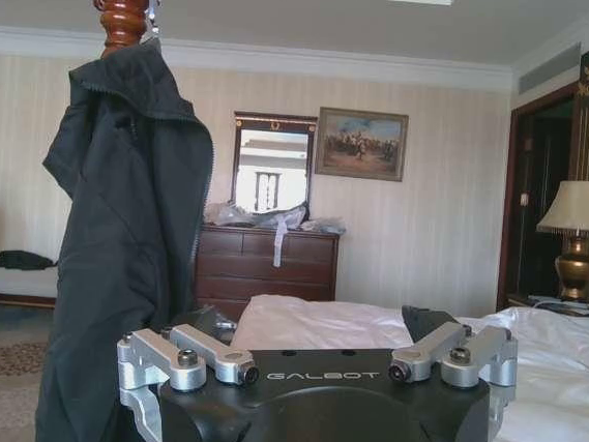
| depth reading for pixel [382, 108] | 3.77 m |
| depth reading for pixel [532, 70] | 3.49 m |
| depth reading for pixel [266, 1] | 2.90 m |
| depth reading for pixel [270, 102] | 3.74 m |
| depth reading for pixel [421, 247] | 3.79 m |
| depth reading for pixel [556, 310] | 2.23 m |
